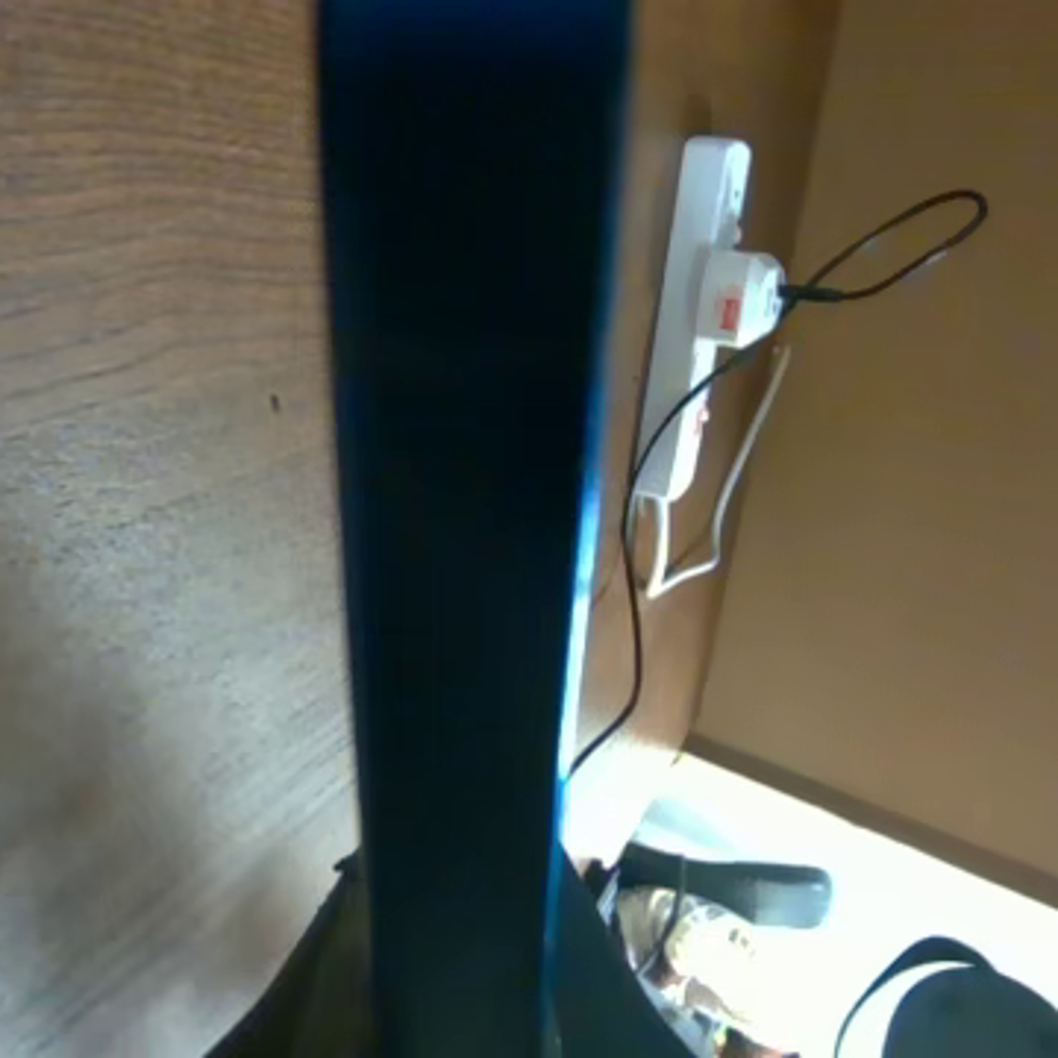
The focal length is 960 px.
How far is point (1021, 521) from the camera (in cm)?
85.1
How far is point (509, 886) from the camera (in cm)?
5.8
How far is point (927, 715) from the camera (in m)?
0.940
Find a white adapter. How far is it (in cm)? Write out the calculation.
Location: (721, 295)
Edge pixels: (660, 314), (764, 331)
Size in the image = √((764 − 660)² + (331 − 314)²) = 105 px
True size ≈ 5.9 cm
Distance = focal length × true size / size in the image = 960 × 5.9 / 105 = 53.9 cm
